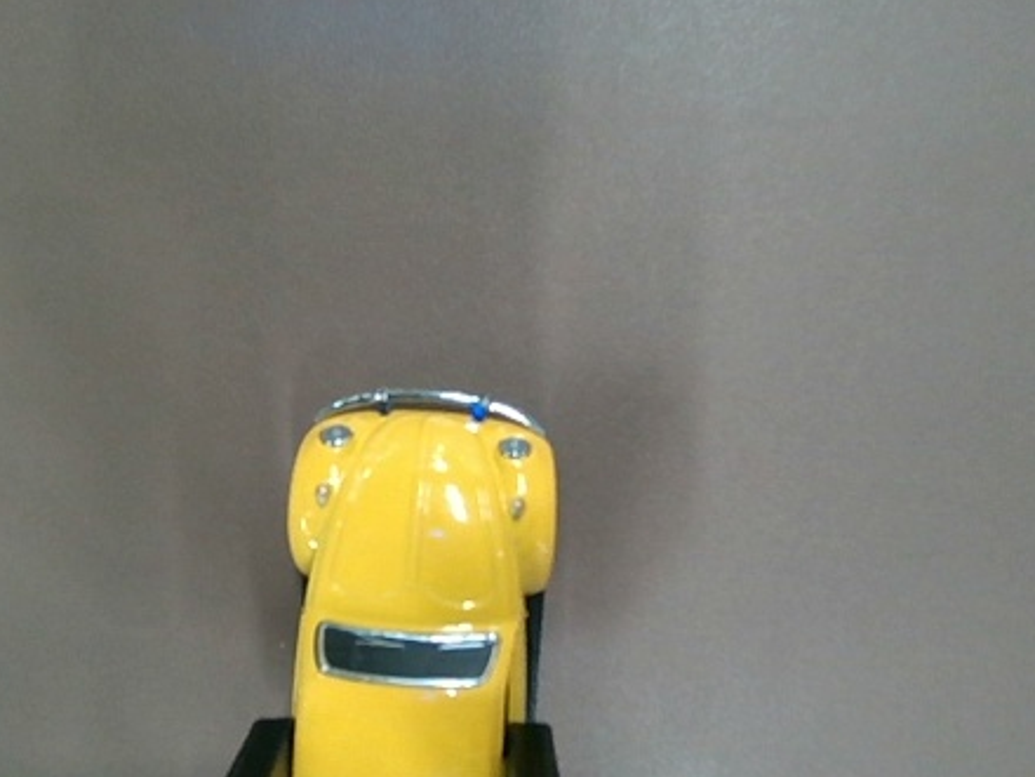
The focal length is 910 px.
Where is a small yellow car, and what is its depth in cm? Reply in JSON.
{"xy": [422, 493], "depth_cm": 14.6}
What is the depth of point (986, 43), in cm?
16.0
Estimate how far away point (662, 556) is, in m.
0.175
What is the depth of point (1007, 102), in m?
0.161
